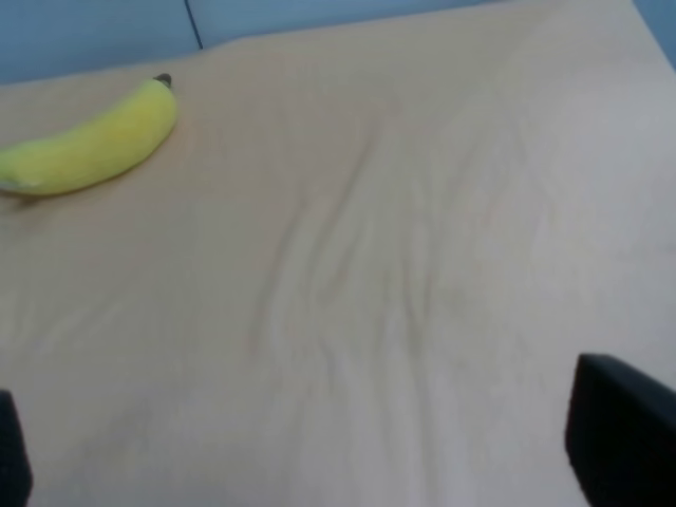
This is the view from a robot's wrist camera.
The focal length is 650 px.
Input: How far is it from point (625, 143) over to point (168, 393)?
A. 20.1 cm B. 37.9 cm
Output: B.
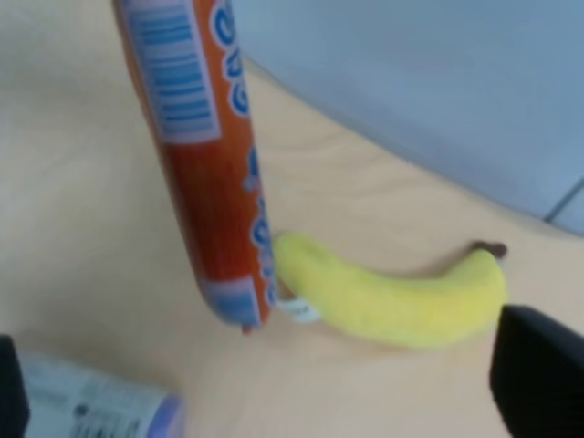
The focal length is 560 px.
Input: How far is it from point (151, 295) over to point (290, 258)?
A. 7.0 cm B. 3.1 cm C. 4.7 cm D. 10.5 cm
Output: D.
